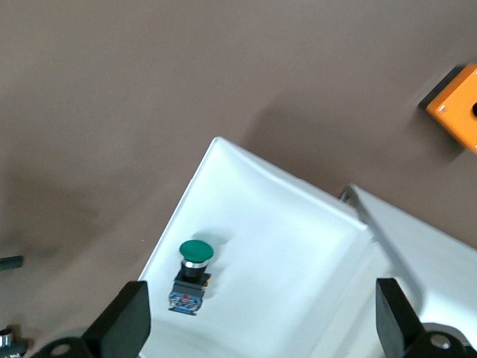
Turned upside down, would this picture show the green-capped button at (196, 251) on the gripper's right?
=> Yes.
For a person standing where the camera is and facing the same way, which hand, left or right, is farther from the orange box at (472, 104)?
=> Left.
